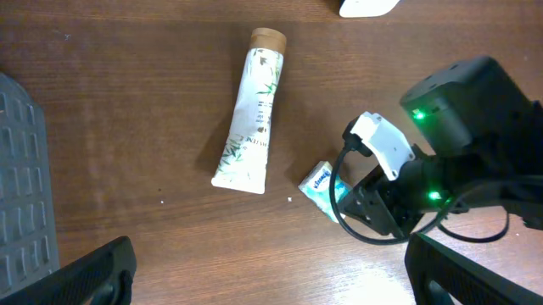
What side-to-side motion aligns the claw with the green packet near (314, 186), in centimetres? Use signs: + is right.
5.7

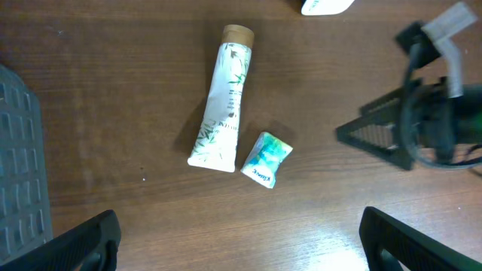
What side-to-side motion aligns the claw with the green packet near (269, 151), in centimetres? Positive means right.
4.2

